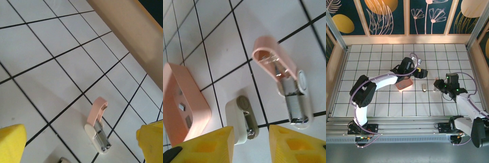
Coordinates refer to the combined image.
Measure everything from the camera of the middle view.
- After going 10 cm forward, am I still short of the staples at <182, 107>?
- Yes
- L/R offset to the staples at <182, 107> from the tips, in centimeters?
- Roughly 17.3 cm left for the staples at <182, 107>.
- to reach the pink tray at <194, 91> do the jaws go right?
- No
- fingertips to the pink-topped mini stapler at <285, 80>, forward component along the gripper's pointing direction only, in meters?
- The pink-topped mini stapler at <285, 80> is 0.066 m ahead.
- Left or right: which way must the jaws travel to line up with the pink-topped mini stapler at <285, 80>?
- right
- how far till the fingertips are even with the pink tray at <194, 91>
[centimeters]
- 17.9 cm along the approach axis.
